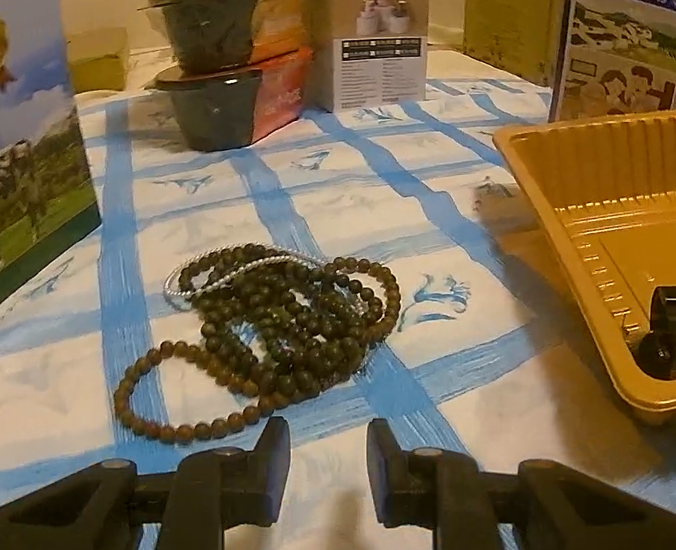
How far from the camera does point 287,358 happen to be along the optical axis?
0.233 meters

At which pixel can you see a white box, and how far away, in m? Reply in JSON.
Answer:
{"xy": [379, 42], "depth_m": 0.552}

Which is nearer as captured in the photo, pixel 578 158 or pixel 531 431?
pixel 531 431

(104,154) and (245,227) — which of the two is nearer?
(245,227)

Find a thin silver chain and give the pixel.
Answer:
(253,264)

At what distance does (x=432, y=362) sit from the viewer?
246 millimetres

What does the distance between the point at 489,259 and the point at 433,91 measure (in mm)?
428

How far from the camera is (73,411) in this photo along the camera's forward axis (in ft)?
0.700

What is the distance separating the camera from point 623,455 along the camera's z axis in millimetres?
192

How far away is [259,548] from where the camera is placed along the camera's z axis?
0.538 feet

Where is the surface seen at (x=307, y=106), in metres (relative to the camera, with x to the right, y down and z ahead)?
(-0.036, -0.204, 0.592)

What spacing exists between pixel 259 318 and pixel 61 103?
205mm

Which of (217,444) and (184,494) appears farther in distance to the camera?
(217,444)

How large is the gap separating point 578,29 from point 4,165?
18.27 inches

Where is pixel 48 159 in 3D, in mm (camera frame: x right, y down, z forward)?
(-194, -80, 297)

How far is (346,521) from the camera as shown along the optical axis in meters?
0.174

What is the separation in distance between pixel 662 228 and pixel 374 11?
389 millimetres

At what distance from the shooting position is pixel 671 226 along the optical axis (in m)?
0.328

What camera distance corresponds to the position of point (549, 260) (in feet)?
1.057
